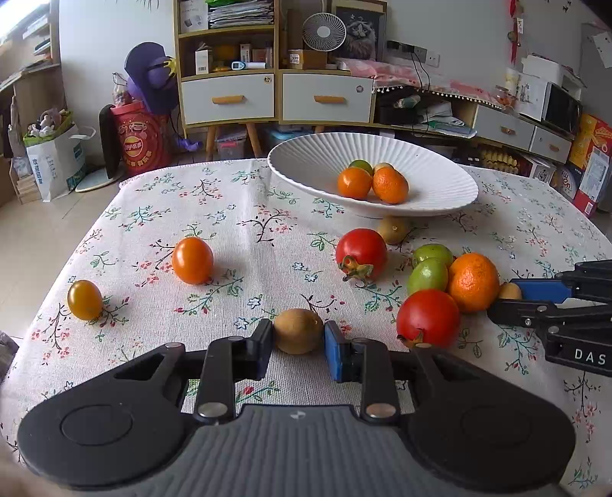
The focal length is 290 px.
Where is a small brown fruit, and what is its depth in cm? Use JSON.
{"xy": [298, 331], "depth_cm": 13.3}
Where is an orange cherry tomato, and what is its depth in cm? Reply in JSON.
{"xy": [192, 260], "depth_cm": 17.6}
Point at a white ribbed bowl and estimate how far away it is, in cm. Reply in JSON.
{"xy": [440, 180], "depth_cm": 26.1}
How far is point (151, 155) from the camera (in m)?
1.035
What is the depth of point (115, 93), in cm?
86.6
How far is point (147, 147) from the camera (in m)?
1.006
